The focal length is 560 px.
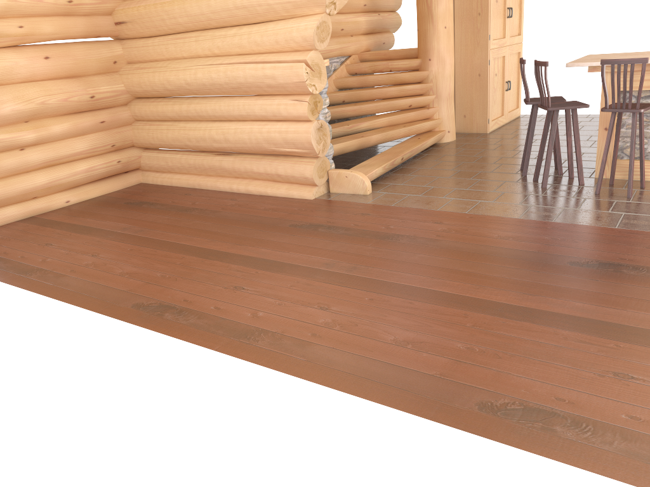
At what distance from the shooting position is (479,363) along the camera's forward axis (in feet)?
10.1

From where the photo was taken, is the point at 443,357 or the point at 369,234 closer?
the point at 443,357

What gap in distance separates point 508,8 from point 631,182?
504 cm

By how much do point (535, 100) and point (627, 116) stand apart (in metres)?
0.97

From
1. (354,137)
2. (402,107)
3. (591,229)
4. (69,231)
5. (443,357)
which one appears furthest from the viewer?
(402,107)

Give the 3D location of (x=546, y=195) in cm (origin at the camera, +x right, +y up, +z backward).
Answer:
(230, 50, -585)

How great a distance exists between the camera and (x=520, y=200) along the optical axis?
5.77 m

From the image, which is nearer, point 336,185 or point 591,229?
point 591,229

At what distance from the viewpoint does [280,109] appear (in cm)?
637

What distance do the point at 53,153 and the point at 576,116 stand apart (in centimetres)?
615

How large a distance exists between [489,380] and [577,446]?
580 mm

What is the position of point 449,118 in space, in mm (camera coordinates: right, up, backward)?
(1972, 1982, -8899)

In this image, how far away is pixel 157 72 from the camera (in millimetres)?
7223

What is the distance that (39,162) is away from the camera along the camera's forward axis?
6932mm

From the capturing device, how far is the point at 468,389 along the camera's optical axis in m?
2.89

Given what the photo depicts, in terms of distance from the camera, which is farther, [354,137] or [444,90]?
[444,90]

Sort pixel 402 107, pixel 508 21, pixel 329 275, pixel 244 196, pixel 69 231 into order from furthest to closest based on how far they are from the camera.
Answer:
pixel 508 21
pixel 402 107
pixel 244 196
pixel 69 231
pixel 329 275

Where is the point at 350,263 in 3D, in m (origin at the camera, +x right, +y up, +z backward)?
(0.21, -0.16, -4.61)

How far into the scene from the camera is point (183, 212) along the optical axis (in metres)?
6.51

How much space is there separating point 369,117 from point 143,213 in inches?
143

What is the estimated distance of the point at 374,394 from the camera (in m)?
2.91

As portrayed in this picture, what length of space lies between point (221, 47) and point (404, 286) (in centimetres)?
413

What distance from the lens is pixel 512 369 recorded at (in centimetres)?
302
